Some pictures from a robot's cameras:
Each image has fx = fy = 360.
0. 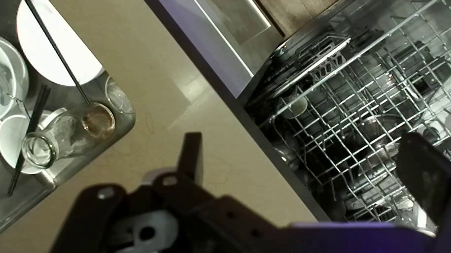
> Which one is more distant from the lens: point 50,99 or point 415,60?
Point 415,60.
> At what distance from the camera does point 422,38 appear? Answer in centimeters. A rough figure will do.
Around 100 cm.
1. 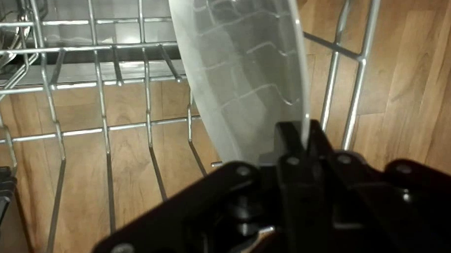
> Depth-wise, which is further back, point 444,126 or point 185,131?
Point 444,126.
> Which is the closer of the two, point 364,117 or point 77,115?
Point 77,115.
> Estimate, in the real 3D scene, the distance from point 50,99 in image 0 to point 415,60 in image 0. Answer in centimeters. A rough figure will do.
Around 95 cm.
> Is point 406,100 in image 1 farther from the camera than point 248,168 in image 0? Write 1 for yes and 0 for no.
1
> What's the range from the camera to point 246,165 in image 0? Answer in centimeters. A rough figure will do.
Around 44 cm.
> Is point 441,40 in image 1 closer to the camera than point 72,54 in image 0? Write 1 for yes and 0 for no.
0
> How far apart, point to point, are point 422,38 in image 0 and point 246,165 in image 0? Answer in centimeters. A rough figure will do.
Around 82 cm.
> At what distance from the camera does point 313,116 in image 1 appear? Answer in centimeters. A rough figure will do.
Around 116 cm.
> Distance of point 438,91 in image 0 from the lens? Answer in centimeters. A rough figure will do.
Around 103 cm.
